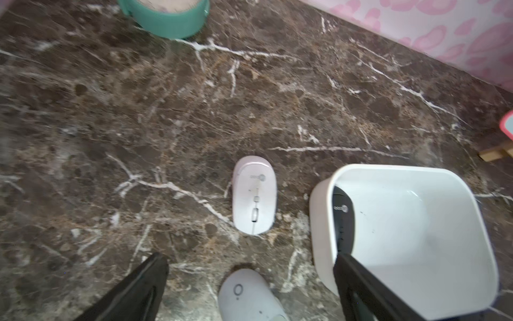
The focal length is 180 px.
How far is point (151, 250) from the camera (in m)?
0.213
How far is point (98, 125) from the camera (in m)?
0.235
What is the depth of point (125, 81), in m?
0.258
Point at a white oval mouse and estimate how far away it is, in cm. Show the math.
Location: (254, 194)
Endpoints: (232, 195), (276, 195)
Span in pixels = 276 − 232 = 44 px
Physical span ≈ 5.8 cm
Depth = focal length × physical span / span in pixels = 180 × 5.8 / 44 = 23.7 cm
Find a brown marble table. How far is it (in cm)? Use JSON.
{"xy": [138, 125], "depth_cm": 24.6}
